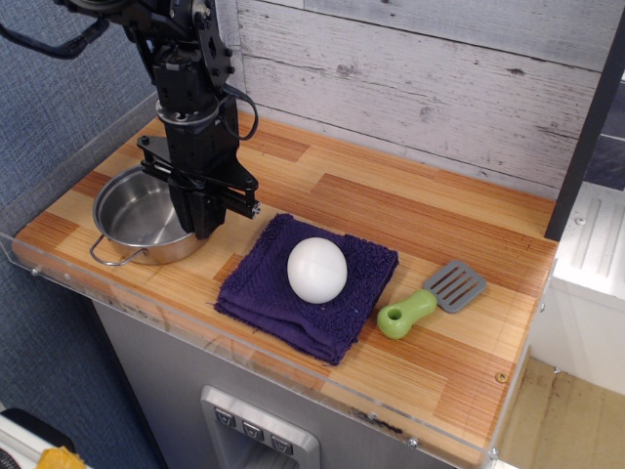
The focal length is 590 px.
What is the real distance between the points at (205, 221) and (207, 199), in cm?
2.2
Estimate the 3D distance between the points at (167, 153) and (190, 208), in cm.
4.6
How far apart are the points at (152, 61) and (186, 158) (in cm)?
7.0
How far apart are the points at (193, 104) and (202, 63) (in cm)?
2.5
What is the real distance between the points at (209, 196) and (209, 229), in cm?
3.2
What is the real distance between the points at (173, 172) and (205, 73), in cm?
8.9
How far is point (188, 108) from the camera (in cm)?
37.5
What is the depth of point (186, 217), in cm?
44.4
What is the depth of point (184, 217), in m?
0.444
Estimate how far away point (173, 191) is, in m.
0.429
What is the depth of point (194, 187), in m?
0.429
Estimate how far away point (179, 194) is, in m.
0.428
